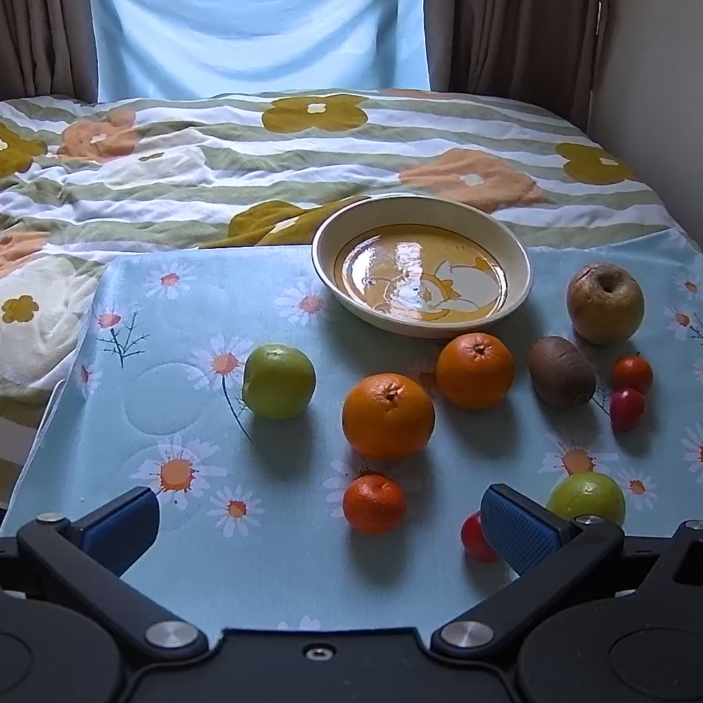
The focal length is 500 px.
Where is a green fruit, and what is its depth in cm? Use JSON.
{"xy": [280, 376], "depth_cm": 33.4}
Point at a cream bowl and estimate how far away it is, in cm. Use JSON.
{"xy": [392, 210], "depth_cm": 49.5}
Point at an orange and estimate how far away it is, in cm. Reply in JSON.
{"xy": [388, 416], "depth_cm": 30.7}
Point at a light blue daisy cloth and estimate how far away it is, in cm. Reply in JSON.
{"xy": [254, 546], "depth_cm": 30.0}
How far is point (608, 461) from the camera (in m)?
0.325
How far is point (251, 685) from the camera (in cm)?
5.3
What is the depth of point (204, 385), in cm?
38.5
